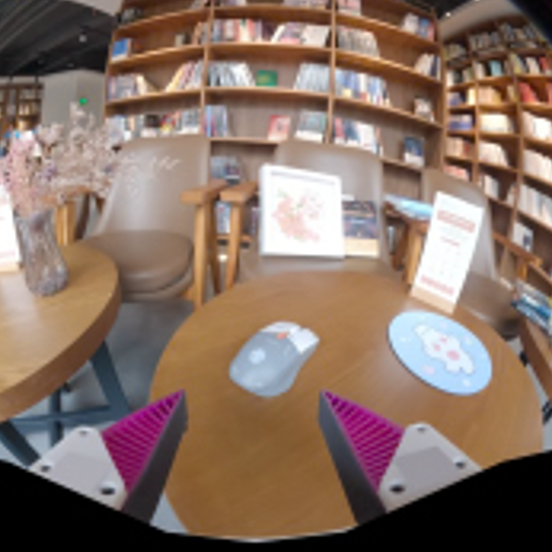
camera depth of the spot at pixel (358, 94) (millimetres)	1533
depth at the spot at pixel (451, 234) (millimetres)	451
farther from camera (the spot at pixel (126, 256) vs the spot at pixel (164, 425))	spot at pixel (126, 256)
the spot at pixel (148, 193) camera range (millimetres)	1024
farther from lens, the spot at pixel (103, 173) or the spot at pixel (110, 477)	spot at pixel (103, 173)
